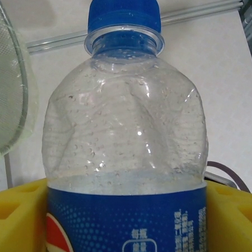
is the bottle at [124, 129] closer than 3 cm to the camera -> No.
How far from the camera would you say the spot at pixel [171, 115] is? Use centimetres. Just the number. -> 7.8
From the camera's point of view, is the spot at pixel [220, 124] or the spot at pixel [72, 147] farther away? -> spot at pixel [220, 124]
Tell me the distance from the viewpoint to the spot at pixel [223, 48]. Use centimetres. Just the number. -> 79.7
